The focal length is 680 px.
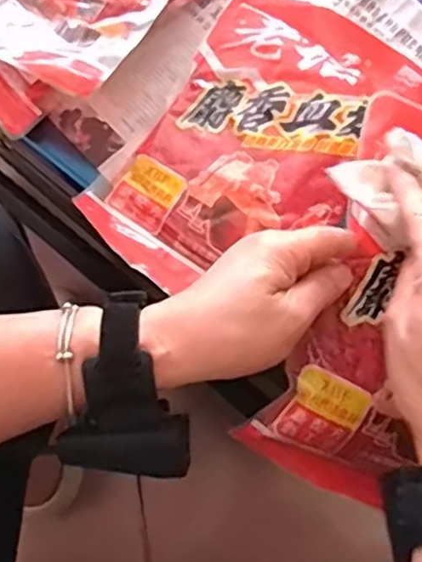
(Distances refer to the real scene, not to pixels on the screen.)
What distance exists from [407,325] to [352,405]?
0.255 feet

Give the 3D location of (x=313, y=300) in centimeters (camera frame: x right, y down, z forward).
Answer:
(5.6, 1.0, 37.9)

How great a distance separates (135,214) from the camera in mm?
483

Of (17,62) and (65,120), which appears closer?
(17,62)

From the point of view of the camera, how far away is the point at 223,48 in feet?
1.646

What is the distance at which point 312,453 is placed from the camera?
42.1 cm

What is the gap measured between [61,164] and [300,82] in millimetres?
192

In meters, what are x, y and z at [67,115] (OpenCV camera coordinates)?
(-0.109, -0.126, 0.503)

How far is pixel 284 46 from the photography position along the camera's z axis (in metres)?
0.497

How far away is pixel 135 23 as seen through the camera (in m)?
0.469

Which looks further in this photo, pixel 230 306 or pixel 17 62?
pixel 17 62

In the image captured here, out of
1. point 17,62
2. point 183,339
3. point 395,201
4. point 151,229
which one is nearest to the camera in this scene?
point 183,339

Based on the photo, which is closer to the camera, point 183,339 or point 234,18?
point 183,339

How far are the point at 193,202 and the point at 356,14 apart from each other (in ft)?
0.669

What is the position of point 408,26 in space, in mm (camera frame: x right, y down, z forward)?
(154, -198, 519)

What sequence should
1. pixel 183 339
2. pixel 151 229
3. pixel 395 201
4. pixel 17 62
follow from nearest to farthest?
1. pixel 183 339
2. pixel 395 201
3. pixel 17 62
4. pixel 151 229

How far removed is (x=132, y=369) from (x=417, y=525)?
15.2cm

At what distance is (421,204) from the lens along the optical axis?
14.84 inches

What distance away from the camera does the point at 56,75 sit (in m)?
0.440

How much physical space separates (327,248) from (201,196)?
0.116 meters

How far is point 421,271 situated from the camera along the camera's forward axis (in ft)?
1.166

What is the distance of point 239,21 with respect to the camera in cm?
50.6

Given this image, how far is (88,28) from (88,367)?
0.835 ft
